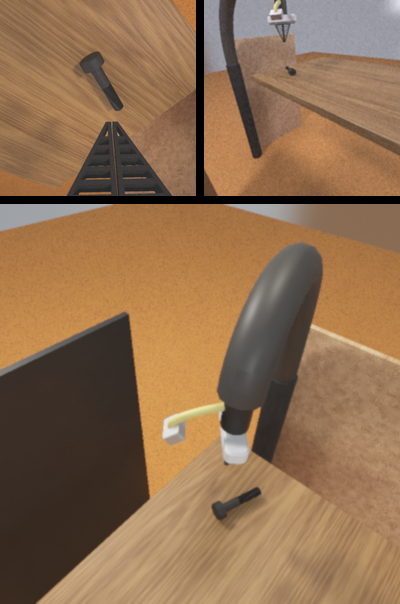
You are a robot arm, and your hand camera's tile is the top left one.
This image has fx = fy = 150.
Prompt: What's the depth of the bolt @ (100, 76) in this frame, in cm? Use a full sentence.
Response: The bolt @ (100, 76) lies at roughly 24.3 centimetres from the camera.

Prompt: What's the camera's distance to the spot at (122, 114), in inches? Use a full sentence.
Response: In camera coordinates, the spot at (122, 114) has a depth of 12.7 inches.

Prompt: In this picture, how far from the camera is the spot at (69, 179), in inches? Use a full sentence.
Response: The z-distance from the camera to the spot at (69, 179) is 18.7 inches.

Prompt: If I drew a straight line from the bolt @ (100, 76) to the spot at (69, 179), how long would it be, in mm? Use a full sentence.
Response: The distance of the bolt @ (100, 76) from the spot at (69, 179) is about 386 millimetres.

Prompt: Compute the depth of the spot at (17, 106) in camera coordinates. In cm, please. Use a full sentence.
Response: Relative to the camera, the spot at (17, 106) sits at a depth of 31.5 centimetres.

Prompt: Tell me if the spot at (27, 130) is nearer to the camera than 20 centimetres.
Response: no

